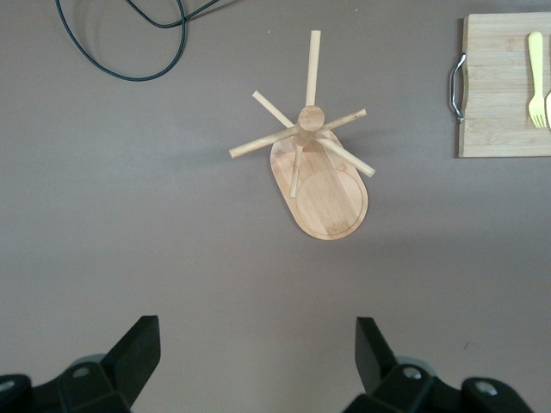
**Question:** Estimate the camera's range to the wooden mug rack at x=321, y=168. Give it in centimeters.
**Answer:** ~59.2 centimeters

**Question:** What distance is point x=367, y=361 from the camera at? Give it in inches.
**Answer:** ~5.1 inches

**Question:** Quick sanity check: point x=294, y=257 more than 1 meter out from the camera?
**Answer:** no

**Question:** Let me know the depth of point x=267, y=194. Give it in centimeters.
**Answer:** ~60.8 centimeters

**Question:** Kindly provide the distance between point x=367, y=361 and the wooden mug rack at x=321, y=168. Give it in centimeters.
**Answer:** ~48.3 centimeters

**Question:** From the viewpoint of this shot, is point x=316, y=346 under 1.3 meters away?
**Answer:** yes

